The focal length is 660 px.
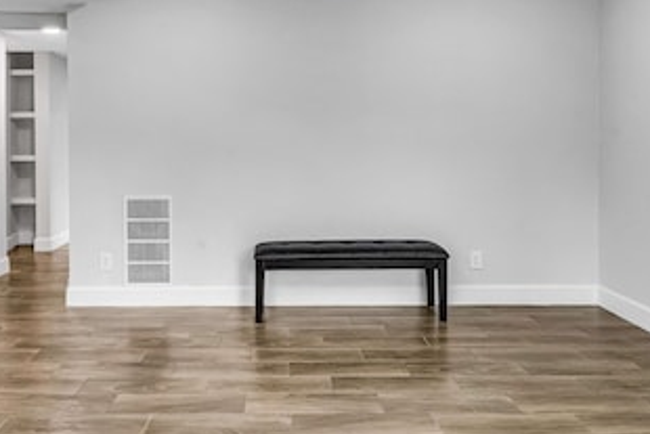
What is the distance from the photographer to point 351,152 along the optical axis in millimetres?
4694

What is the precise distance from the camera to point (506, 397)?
10.4 feet

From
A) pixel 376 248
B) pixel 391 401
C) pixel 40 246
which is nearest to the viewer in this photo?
pixel 391 401

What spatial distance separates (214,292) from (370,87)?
183cm

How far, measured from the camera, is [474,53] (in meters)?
4.70

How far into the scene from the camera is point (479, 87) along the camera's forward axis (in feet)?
15.5

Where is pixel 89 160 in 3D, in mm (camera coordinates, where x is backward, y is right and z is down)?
(-4511, -1682, -405)

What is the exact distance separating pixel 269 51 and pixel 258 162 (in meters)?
0.79

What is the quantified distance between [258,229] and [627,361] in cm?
235

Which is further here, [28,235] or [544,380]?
[28,235]

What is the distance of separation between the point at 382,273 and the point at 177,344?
161cm

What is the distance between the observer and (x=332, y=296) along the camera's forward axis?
15.6 feet

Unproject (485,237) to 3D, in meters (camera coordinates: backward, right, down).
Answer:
(-4.84, 1.11, 0.13)

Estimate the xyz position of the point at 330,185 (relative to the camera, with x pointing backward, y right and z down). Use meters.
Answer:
(-4.70, 0.02, -0.23)

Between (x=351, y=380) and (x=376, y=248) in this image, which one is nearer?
(x=351, y=380)

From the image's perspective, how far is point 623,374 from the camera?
11.6 ft

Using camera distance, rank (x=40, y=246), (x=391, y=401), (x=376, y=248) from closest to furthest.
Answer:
(x=391, y=401) < (x=376, y=248) < (x=40, y=246)

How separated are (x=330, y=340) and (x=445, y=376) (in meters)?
0.79

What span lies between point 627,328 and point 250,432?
8.99 ft

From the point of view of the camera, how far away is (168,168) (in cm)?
458

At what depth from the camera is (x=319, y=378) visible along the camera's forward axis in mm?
3323

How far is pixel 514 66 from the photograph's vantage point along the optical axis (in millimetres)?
4733
